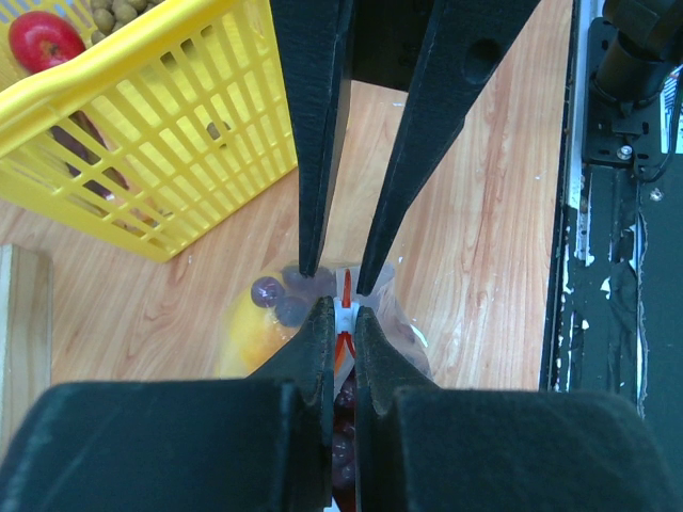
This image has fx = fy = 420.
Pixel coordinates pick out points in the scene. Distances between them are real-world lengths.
How far apart, point to point, are the spot at pixel <626, 386> and the spot at pixel <170, 210>? Write numbers in words. Answer: four hundred twenty millimetres
distance from camera to the spot at pixel <443, 259>? Write numbers in words. Answer: four hundred one millimetres
Based on this photo, what's the distance between the spot at pixel <21, 230> and the spot at pixel <641, 35>? Write numbers in words. Answer: six hundred fifty-eight millimetres
Tell me how far into the scene the spot at pixel <626, 386> sits, measured from the camera. Write numbers in words. Answer: three hundred thirty-nine millimetres
